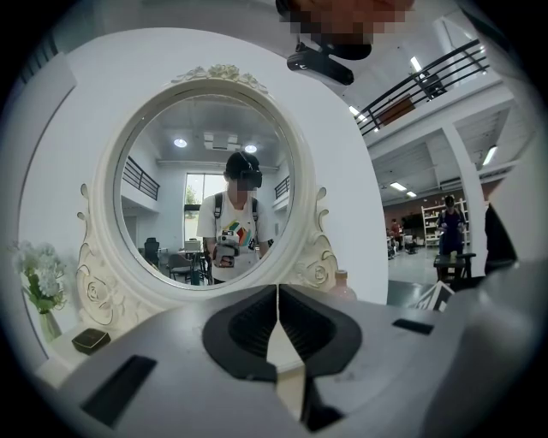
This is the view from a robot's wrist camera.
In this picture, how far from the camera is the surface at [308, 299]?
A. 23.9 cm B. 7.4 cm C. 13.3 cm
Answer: B. 7.4 cm
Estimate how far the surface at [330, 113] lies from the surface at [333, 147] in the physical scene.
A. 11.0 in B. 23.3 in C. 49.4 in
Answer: A. 11.0 in
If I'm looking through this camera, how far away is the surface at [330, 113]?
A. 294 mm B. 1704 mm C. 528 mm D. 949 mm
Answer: C. 528 mm
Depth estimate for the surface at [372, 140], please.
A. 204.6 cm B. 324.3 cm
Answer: A. 204.6 cm
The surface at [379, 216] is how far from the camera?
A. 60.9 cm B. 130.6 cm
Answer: A. 60.9 cm
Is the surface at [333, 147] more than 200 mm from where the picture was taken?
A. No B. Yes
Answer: B. Yes
